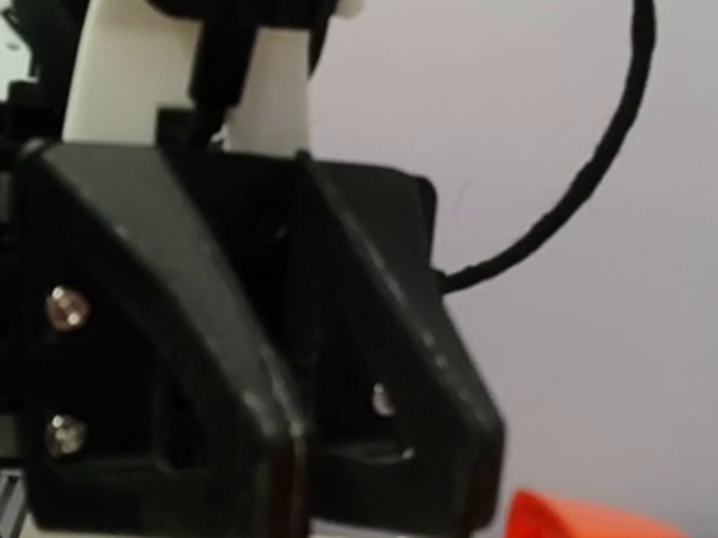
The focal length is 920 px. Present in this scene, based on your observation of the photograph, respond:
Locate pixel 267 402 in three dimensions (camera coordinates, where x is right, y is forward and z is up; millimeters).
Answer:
(-10, 97, -14)

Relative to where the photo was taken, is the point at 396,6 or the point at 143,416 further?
the point at 396,6

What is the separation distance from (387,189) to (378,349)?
0.124 feet

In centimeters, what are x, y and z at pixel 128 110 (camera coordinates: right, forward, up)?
(-4.4, 17.5, 3.1)

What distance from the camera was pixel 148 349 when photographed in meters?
0.142

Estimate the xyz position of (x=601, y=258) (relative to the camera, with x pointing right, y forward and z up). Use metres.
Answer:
(0.212, 0.788, 0.010)

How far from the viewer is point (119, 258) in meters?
0.122

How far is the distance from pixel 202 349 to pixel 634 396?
779 millimetres

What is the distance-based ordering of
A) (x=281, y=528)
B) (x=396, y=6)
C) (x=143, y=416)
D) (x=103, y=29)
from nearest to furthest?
(x=281, y=528) < (x=143, y=416) < (x=103, y=29) < (x=396, y=6)

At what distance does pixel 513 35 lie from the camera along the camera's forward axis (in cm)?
72.9

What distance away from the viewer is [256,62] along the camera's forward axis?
0.586ft

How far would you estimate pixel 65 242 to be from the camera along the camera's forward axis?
0.136 m

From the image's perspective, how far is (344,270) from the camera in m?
0.143

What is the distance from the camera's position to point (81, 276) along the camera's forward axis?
0.452 ft

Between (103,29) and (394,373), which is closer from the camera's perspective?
(394,373)

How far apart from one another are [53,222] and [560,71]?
2.162ft

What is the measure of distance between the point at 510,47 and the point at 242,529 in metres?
0.677

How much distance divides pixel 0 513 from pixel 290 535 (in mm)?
666

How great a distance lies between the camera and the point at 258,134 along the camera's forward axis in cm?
18.4

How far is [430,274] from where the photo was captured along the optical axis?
0.136 m

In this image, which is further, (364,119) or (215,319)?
(364,119)

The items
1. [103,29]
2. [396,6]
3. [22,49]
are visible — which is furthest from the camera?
[396,6]

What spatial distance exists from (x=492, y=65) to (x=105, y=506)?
64.9 centimetres
